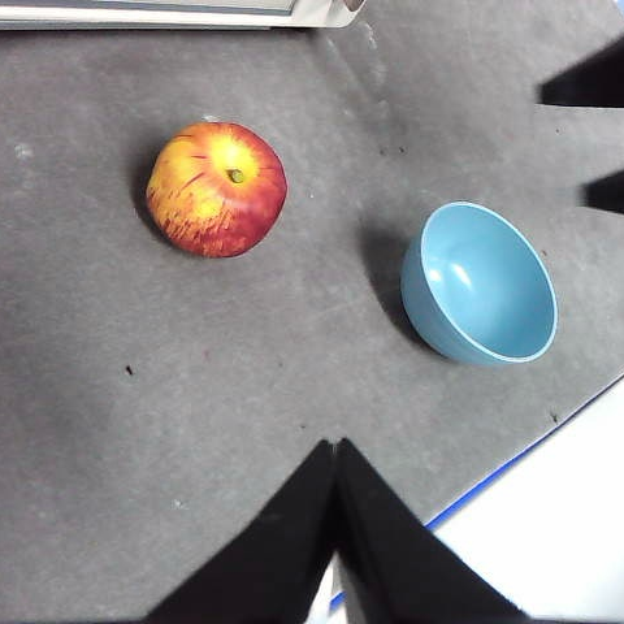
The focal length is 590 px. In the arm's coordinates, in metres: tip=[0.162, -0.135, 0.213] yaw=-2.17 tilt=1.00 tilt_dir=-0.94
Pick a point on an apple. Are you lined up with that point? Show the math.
Apple: pixel (217, 178)
Going straight down, the gripper lands at: (138, 582)
Gap right in the image ≈ -0.006 m (as if seen from straight overhead; perspective puts the point's pixel right of the landing spot)
Gap up in the image ≈ 0.186 m
Image right, in the arm's axes = (cos(yaw), sin(yaw)) = (cos(-2.17), sin(-2.17)) = (-0.564, -0.826)
Image up, in the arm's axes = (-sin(yaw), cos(yaw)) = (0.826, -0.564)
Move = gap right · image right + gap up · image up = -0.006 · (-0.564, -0.826) + 0.186 · (0.826, -0.564) = (0.157, -0.100) m
New position = tip + move = (0.162, -0.135) + (0.157, -0.100) = (0.319, -0.235) m
Length of the move = √(0.157² + (-0.100)²) = 0.186 m
Lined up (within 0.02 m)? 0.186 ≥ 0.02, so no
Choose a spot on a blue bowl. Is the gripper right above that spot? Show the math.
Blue bowl: pixel (477, 293)
Going straight down, the gripper lands at: (138, 582)
Gap right in the image ≈ 0.222 m
Gap up in the image ≈ 0.218 m
Image right, in the arm's axes = (cos(yaw), sin(yaw)) = (cos(-2.17), sin(-2.17)) = (-0.564, -0.826)
Image up, in the arm's axes = (-sin(yaw), cos(yaw)) = (0.826, -0.564)
Move = gap right · image right + gap up · image up = 0.222 · (-0.564, -0.826) + 0.218 · (0.826, -0.564) = (0.055, -0.306) m
New position = tip + move = (0.162, -0.135) + (0.055, -0.306) = (0.217, -0.441) m
Length of the move = √(0.055² + (-0.306)²) = 0.311 m
Lined up (within 0.02 m)? 0.311 ≥ 0.02, so no
